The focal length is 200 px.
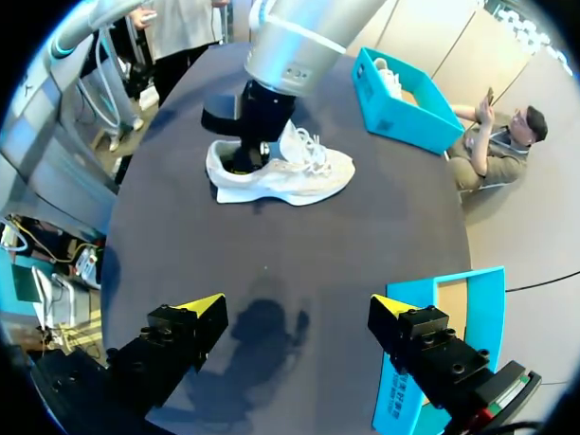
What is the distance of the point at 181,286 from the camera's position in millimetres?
321

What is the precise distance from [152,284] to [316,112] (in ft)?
1.909

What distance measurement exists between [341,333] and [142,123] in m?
2.120

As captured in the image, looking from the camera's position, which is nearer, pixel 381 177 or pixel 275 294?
pixel 275 294

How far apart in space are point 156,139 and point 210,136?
0.556 ft

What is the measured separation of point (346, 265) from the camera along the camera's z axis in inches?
14.45

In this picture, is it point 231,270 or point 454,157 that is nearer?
point 231,270

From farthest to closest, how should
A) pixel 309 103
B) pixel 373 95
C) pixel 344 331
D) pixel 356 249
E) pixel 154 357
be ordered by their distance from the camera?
pixel 309 103 > pixel 373 95 > pixel 356 249 > pixel 344 331 > pixel 154 357

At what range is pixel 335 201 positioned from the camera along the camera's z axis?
411 millimetres

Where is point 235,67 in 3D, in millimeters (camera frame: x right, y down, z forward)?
(-208, -557, 568)

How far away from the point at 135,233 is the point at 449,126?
0.851 m

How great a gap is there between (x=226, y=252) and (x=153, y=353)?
31.4 cm

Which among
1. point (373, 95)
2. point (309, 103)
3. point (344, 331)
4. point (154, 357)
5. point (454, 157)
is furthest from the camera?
point (454, 157)

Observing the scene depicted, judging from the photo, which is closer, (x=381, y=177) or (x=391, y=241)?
(x=391, y=241)

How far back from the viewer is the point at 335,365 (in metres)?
0.297

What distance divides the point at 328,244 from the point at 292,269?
84mm

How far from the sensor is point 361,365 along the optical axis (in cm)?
29.8

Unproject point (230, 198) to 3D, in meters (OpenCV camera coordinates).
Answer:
(-0.115, -0.037, 0.376)

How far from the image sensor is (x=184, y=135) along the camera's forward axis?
438 mm

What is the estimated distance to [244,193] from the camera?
367 millimetres

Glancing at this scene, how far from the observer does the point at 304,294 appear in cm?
34.2

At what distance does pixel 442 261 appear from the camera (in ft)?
1.280

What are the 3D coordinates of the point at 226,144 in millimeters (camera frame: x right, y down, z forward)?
(-111, -127, 319)
